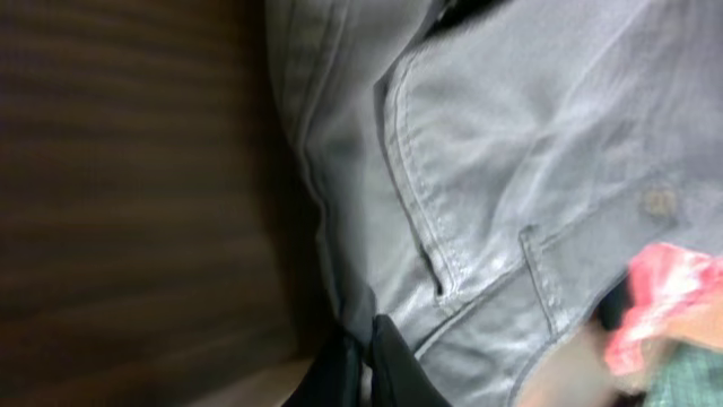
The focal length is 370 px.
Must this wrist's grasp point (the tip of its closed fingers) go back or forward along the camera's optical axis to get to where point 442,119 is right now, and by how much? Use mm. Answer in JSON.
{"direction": "forward", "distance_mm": 22}

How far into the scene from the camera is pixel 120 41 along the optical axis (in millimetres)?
58

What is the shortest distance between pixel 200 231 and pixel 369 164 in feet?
0.16

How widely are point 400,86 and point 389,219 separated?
0.126 ft

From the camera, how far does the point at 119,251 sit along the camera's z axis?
0.205 feet

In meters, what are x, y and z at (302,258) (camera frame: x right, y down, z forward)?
(-0.015, 0.013, 0.091)

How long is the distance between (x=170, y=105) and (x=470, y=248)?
0.11 meters

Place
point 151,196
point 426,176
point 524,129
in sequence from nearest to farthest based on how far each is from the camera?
1. point 151,196
2. point 426,176
3. point 524,129

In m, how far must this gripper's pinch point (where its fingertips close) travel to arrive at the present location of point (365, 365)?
0.02

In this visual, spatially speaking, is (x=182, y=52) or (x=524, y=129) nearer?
(x=182, y=52)

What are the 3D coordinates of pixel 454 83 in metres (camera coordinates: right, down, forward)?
(0.029, -0.039, 0.117)

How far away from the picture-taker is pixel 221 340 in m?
0.08

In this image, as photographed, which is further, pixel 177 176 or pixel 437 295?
pixel 437 295

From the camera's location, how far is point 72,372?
0.06m

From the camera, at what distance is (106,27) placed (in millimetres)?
57

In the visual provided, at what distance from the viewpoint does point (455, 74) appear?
0.12m

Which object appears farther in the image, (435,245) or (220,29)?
(435,245)

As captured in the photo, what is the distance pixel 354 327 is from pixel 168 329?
0.126 ft

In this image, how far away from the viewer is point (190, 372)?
74mm

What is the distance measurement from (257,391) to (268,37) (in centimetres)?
7.9

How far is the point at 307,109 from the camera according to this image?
0.265 feet

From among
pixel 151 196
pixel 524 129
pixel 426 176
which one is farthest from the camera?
pixel 524 129

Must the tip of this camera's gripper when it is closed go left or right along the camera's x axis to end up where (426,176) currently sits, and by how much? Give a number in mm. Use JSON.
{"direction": "right", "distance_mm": 21}

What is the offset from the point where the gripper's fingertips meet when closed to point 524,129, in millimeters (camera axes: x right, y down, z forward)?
(67, -64, 55)

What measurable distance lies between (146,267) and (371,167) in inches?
2.31

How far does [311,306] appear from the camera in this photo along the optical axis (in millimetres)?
94

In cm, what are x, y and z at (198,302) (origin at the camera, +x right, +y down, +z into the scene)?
(-3.4, 2.0, 7.4)
